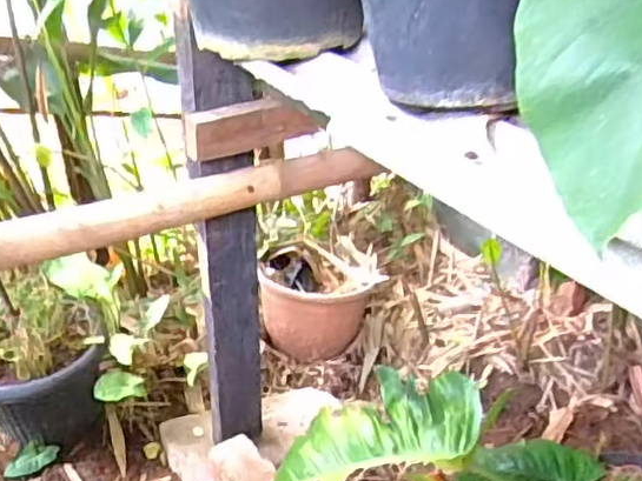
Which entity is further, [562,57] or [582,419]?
[582,419]

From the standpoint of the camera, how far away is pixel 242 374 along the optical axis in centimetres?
119.2

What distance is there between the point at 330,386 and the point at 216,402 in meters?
0.378

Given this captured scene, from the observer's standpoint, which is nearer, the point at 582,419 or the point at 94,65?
the point at 582,419

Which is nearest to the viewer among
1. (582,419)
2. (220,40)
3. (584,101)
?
(584,101)

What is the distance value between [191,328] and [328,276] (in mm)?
339

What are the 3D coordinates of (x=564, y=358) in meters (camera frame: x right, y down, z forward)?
(0.538, 0.272, 1.537)

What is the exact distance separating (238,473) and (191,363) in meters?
0.289

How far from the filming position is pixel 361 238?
210.1 cm

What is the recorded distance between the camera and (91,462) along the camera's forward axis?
122.4cm

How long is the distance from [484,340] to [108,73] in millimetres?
1035

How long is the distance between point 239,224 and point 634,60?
0.751 m

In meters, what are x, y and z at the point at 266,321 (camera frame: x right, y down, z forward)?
(-0.128, 0.195, 1.562)

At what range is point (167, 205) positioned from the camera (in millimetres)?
949

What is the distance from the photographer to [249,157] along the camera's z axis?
106.6 cm

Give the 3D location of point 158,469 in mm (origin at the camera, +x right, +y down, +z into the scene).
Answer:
(-308, 433, 1217)

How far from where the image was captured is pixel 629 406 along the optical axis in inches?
57.44

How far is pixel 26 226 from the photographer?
2.864 feet

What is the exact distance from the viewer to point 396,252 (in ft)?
6.348

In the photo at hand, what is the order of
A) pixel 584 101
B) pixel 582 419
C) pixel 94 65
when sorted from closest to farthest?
pixel 584 101
pixel 582 419
pixel 94 65

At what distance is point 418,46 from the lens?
60.0cm

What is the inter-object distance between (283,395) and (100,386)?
1.303 feet
